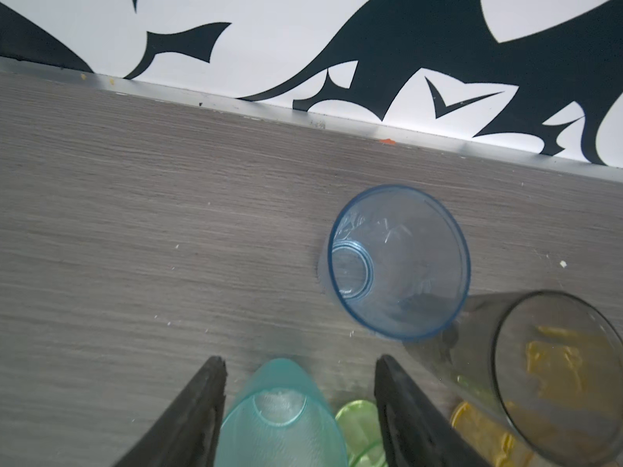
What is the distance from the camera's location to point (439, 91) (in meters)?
0.297

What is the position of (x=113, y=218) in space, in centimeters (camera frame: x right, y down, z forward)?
(-21.6, -1.6, 27.2)

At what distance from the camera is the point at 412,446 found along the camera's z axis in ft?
0.238

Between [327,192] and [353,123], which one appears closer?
[327,192]

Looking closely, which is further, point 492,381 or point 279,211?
point 279,211

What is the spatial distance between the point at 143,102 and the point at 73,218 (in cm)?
14.7

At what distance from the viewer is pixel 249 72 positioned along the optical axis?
29.7 centimetres

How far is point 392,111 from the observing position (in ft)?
1.081

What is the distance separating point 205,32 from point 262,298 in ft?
0.871

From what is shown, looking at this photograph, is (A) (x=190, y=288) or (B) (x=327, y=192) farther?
(B) (x=327, y=192)

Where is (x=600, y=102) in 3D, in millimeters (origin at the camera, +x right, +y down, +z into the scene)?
(305, -131, 288)

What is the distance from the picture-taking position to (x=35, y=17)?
259 mm

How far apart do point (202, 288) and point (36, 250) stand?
0.177m

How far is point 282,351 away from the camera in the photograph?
26.7cm

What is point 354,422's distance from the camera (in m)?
0.262

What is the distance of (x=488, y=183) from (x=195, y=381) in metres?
0.372

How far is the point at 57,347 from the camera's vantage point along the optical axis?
0.243 metres

